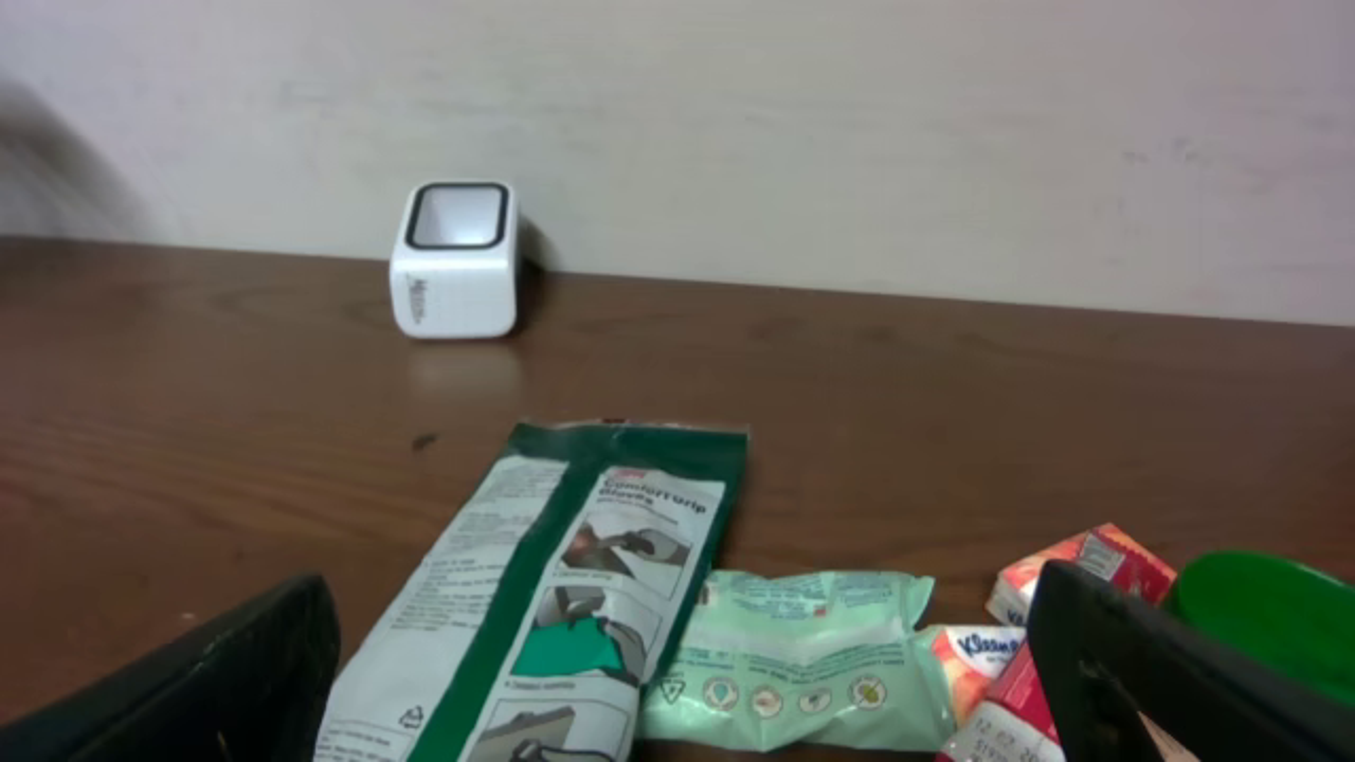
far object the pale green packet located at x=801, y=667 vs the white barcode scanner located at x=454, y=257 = the white barcode scanner
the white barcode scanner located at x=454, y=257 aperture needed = 8.8 centimeters
